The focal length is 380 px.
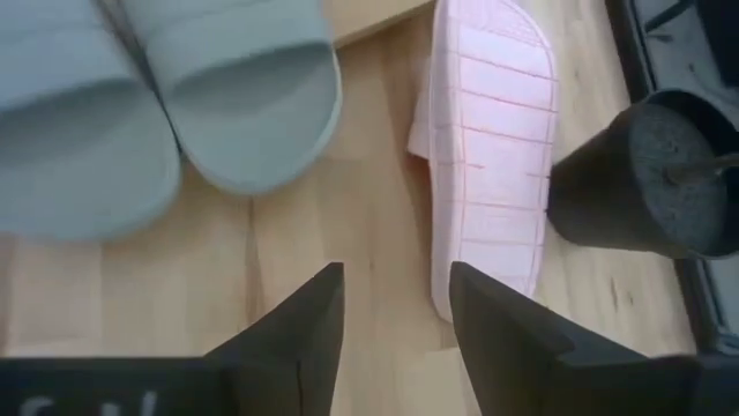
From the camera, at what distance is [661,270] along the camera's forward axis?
37.5cm

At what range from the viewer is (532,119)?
274mm

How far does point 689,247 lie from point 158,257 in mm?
353

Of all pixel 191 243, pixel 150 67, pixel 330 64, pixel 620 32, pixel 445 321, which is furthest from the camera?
pixel 620 32

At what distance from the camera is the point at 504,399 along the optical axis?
0.076 meters

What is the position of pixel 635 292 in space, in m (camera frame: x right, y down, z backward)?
(0.261, 0.079, -0.361)

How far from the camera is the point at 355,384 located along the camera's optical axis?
0.907ft

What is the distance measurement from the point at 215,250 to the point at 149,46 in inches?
5.31

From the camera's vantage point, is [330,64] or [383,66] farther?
[383,66]

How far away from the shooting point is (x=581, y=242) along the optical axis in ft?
1.043

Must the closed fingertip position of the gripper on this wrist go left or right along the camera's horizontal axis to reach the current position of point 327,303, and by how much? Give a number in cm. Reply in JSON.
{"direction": "left", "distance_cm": 1.9}

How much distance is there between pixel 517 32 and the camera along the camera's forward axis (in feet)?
0.915

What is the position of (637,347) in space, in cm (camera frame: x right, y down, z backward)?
(25.6, 12.8, -35.0)

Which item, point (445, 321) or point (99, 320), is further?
point (445, 321)

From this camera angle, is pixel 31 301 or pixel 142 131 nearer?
pixel 142 131

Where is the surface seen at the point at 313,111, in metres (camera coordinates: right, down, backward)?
(-0.030, -0.057, -0.215)

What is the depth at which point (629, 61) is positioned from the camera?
413 mm

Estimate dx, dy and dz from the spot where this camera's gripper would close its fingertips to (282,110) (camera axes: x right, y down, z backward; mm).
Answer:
(-57, -75, -99)

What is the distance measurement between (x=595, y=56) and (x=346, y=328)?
405 millimetres

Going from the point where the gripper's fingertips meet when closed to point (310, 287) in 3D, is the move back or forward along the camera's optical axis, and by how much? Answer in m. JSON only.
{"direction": "back", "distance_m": 0.022}

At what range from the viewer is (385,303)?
0.965ft

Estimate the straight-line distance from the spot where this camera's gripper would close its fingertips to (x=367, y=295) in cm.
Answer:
18.7

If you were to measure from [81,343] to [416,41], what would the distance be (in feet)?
1.104

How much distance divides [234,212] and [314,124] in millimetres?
96

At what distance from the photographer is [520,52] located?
10.97 inches

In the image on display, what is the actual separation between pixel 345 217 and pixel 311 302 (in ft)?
0.681

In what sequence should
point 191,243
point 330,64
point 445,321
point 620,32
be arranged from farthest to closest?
point 620,32
point 445,321
point 191,243
point 330,64
